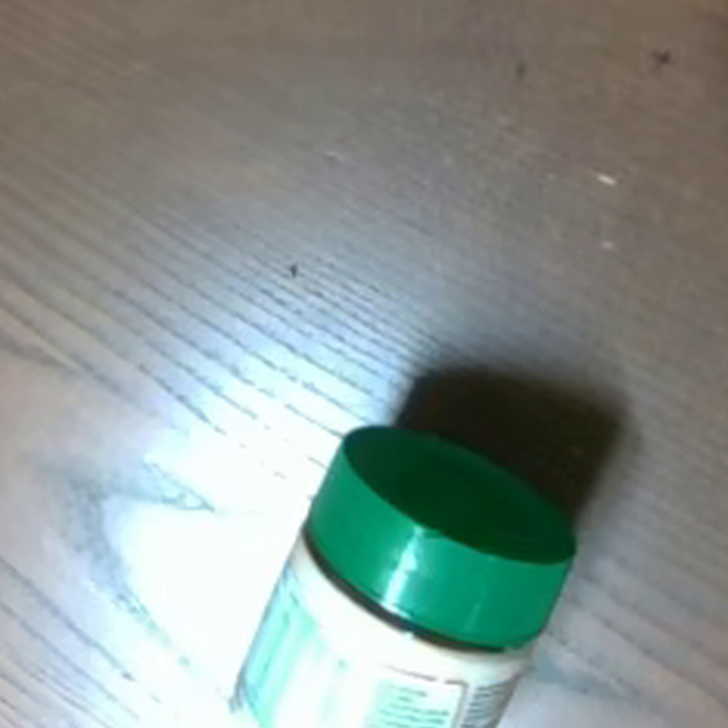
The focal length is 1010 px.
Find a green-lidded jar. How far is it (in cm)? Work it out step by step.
Position in the image: (424, 570)
Edge pixels: (280, 581), (511, 683)
Span in the image = √((511 − 280)² + (683 − 581)²) = 253 px
Physical span ≈ 6.0 cm
Depth = focal length × physical span ÷ span in the image = 1010 × 6.0 ÷ 253 = 24.0 cm
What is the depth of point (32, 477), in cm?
33.7
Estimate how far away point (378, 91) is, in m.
0.295
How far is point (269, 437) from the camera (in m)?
0.311
